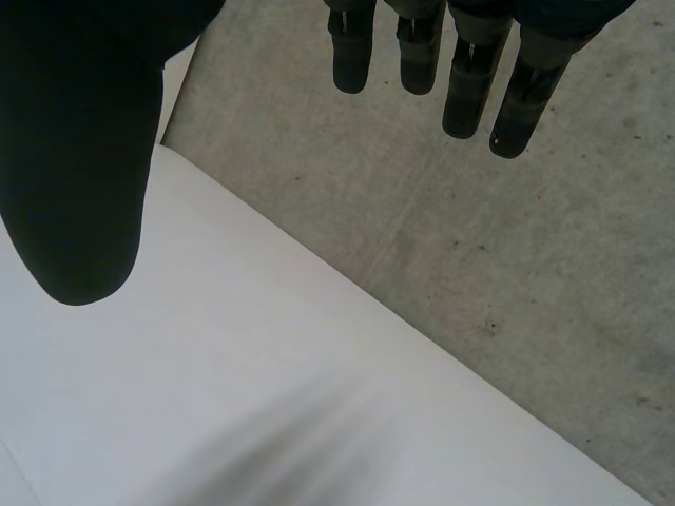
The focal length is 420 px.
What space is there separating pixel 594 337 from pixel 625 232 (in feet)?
0.481

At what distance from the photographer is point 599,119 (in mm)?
542

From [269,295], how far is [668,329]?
50.6 centimetres

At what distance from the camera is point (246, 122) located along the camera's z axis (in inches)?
32.45

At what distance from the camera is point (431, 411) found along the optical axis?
1.550 feet

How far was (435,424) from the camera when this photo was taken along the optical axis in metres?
0.453

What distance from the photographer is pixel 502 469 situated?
1.439ft

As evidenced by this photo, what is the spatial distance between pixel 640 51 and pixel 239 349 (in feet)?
1.971

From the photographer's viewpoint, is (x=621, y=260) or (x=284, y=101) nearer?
(x=621, y=260)

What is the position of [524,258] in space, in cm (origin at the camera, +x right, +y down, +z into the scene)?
(27.4, 1.3, 59.5)

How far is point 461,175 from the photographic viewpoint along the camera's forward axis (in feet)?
2.072

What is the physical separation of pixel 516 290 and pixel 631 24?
14.60 inches

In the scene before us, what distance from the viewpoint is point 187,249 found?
53.7 centimetres

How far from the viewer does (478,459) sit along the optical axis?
1.425 ft

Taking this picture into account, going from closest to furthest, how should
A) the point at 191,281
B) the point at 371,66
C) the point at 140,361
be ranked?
1. the point at 140,361
2. the point at 191,281
3. the point at 371,66

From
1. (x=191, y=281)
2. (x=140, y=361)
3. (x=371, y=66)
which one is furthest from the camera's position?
(x=371, y=66)

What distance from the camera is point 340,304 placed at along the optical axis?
614mm

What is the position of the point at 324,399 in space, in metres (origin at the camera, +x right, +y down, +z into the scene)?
(-0.009, 0.144, 0.399)

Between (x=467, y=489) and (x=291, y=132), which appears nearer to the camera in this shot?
(x=467, y=489)

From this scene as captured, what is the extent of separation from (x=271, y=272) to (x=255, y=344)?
7.31 inches

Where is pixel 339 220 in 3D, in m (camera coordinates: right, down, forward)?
(0.009, -0.051, 0.735)

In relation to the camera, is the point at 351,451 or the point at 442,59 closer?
the point at 351,451

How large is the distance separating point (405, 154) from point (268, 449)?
1.637 ft
